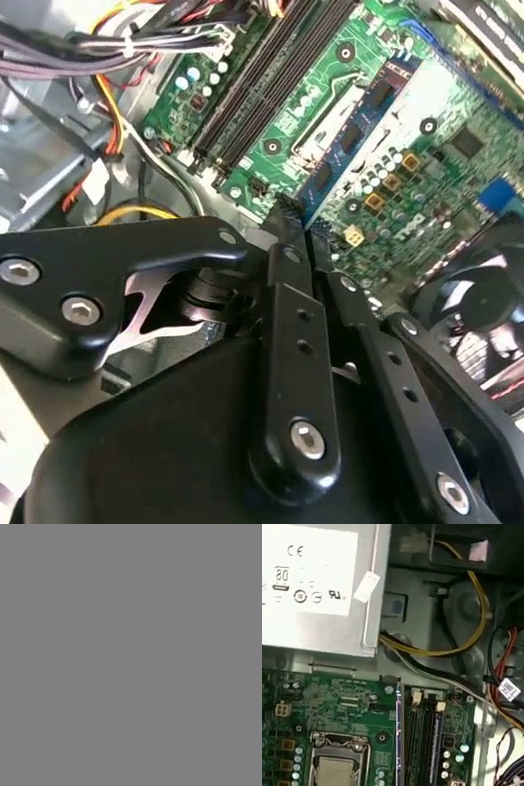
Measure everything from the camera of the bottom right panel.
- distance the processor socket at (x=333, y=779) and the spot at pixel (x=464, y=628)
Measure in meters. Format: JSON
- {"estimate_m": 0.181}
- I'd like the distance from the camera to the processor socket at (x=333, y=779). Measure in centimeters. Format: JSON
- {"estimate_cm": 30.0}
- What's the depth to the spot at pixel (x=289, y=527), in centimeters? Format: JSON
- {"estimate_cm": 18.1}
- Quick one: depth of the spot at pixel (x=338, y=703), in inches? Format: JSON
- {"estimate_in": 12.3}
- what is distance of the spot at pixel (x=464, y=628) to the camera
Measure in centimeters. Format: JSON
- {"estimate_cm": 33.6}
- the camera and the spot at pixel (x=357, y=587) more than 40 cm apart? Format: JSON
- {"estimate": false}
